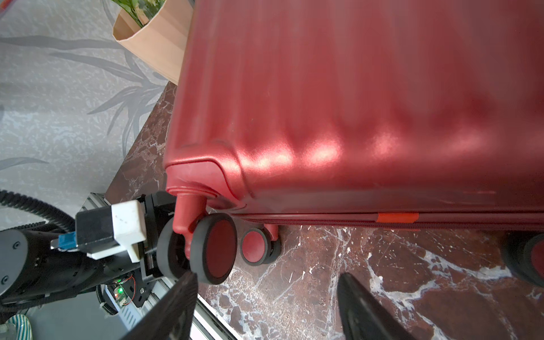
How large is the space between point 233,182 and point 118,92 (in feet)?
2.210

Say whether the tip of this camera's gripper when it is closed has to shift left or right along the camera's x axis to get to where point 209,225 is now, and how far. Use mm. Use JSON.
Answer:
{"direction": "left", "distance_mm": 52}

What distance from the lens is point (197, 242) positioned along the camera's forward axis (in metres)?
0.168

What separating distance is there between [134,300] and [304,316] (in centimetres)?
37.1

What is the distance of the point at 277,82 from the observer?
0.138m

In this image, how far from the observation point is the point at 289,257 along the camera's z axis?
1.087 feet

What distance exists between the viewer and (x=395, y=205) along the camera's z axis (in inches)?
5.98

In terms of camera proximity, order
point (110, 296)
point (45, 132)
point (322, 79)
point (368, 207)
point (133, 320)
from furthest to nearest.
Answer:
point (45, 132) → point (110, 296) → point (133, 320) → point (368, 207) → point (322, 79)

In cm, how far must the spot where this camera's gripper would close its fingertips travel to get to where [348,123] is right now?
9.3

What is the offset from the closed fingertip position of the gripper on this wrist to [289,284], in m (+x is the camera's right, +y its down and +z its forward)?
(0.040, 0.126, 0.224)

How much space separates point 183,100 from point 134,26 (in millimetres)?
539

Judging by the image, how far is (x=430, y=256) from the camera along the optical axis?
0.862 ft

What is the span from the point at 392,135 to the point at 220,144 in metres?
0.114

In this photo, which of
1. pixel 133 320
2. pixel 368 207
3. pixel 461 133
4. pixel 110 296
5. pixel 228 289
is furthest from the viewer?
pixel 110 296

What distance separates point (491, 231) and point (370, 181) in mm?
268

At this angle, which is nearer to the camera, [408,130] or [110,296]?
[408,130]

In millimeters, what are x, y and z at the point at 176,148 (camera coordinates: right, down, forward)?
(-78, -19, 169)

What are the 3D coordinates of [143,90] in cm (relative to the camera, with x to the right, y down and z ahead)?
(-41.9, -25.9, 65.7)

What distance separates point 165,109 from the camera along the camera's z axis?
0.604 m

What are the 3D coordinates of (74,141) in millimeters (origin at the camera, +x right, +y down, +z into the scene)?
(-556, -81, 555)

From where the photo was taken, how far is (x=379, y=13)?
0.117 metres

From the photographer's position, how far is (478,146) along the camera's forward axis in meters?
0.096

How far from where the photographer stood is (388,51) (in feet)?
0.367

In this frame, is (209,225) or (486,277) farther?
(486,277)

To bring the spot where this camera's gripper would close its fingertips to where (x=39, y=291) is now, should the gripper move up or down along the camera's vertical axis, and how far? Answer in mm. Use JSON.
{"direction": "down", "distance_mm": 61}

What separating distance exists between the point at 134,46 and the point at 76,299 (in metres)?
0.613

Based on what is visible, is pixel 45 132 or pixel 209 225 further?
pixel 45 132
